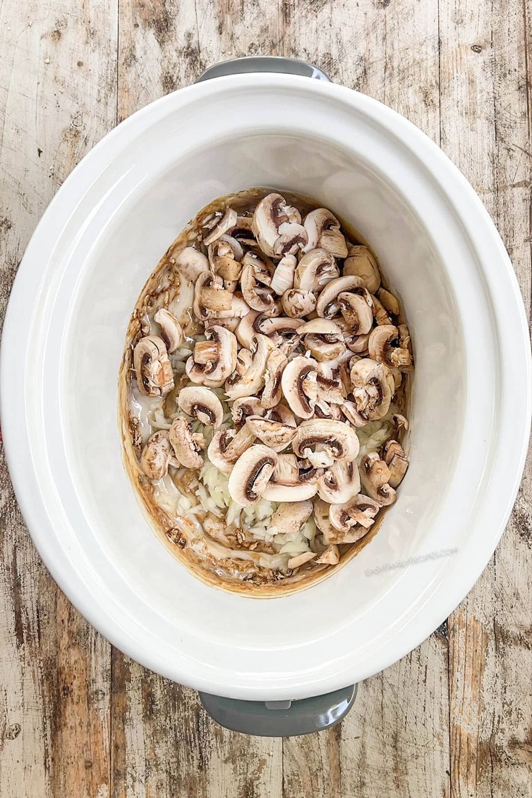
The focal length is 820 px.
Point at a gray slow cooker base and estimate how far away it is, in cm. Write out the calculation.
Position in the image: (306, 707)
Endpoints: (263, 56), (282, 736)
Size in the image = sqrt((282 - 263)^2 + (736 - 56)^2) = 680 px
Physical size ≈ 39.9 cm
Distance = focal length * physical size / size in the image = 820 * 39.9 / 680 = 48.1 cm
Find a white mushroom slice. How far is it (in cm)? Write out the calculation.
Position in the image: (325, 441)
Endpoints: (293, 440), (359, 443)
Size in the image = sqrt((359 - 293)^2 + (443 - 440)^2) = 66 px
Physical size ≈ 4.1 cm
Distance = focal length * physical size / size in the image = 820 * 4.1 / 66 = 50.9 cm
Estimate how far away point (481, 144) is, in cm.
58.2
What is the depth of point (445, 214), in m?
0.464
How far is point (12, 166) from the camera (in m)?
0.574
